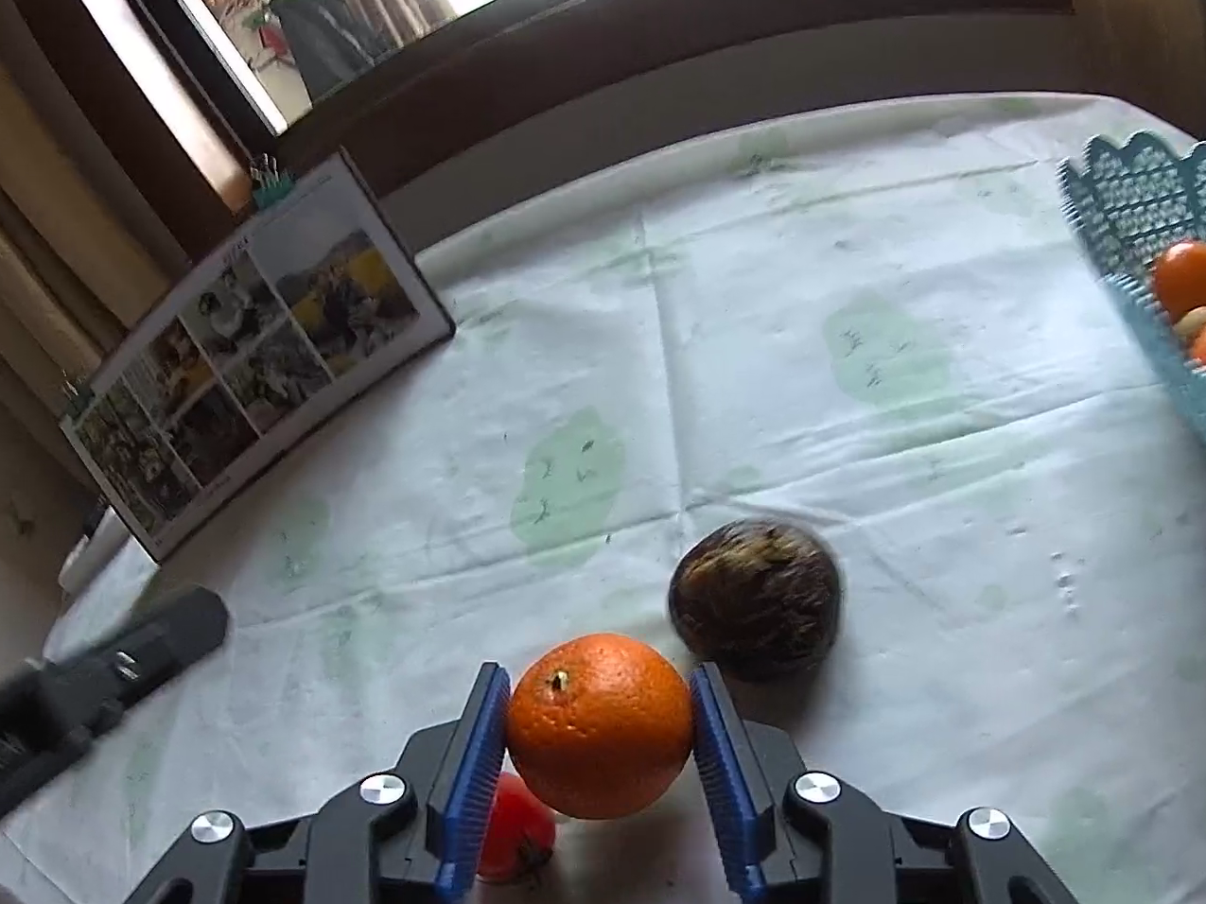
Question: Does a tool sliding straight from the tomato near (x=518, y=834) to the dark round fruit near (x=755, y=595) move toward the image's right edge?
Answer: yes

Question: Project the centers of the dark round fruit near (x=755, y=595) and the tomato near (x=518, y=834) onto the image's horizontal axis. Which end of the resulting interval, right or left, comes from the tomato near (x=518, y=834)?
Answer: left

